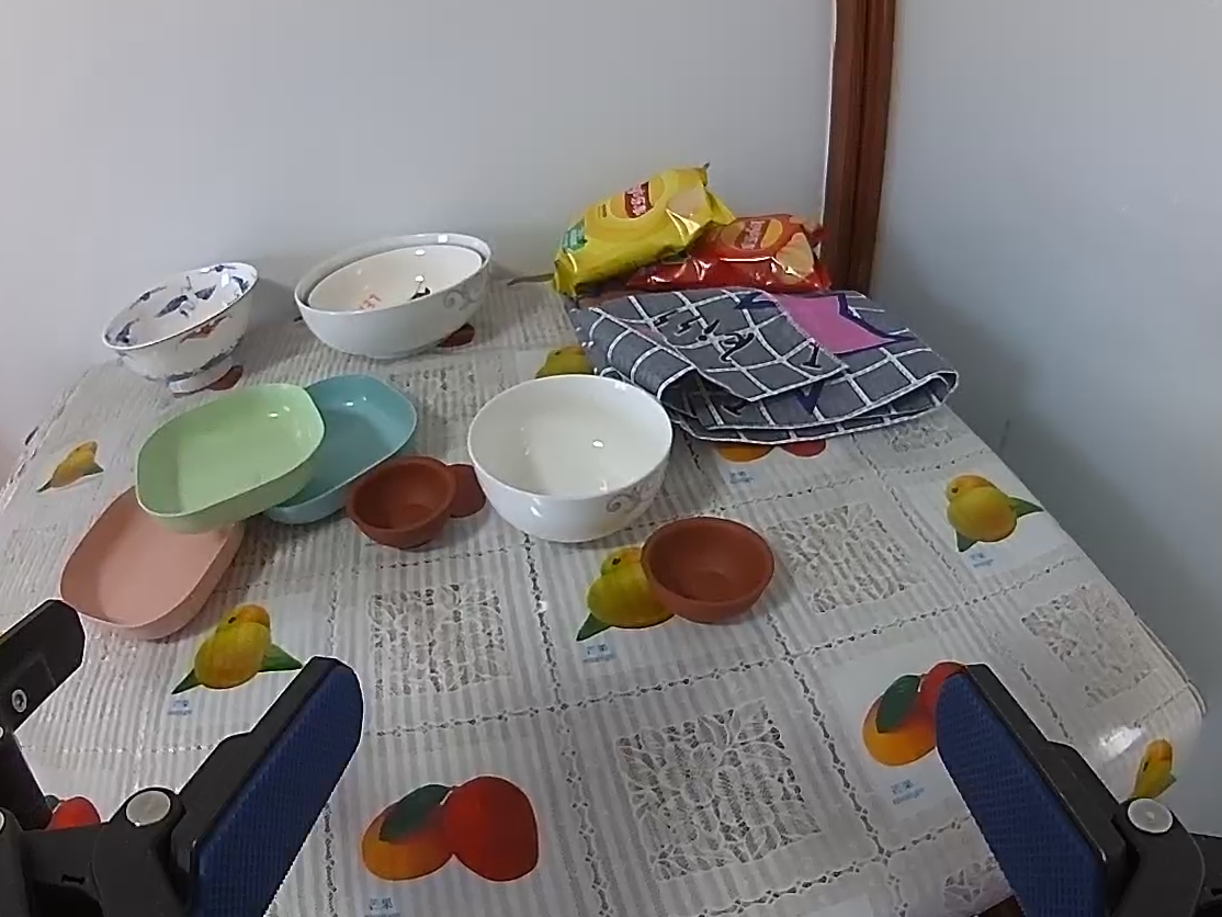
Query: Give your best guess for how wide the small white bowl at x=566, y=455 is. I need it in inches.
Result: 4.6 in
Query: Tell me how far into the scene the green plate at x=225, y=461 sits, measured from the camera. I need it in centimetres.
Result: 41.9 cm
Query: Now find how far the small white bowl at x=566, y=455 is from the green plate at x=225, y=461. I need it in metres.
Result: 0.252 m
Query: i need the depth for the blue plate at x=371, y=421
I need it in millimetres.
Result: 498 mm
